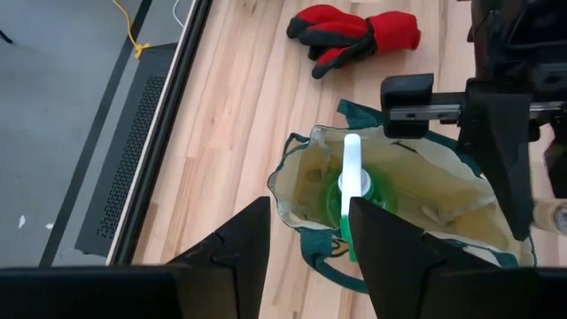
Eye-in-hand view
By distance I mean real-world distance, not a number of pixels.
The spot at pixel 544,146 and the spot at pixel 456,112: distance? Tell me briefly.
Around 259 mm.
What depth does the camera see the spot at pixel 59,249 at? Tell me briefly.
It's about 1336 mm away.
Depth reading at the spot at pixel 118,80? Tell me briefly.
I'd say 1541 mm.
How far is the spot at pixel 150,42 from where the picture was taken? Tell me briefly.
I'd say 1563 mm.
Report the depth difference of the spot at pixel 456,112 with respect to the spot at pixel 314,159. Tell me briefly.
Approximately -76 mm.
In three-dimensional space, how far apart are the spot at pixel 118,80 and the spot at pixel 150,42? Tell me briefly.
I'd say 271 mm.
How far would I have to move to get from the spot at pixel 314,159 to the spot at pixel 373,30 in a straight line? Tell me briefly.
Straight line: 225 mm.
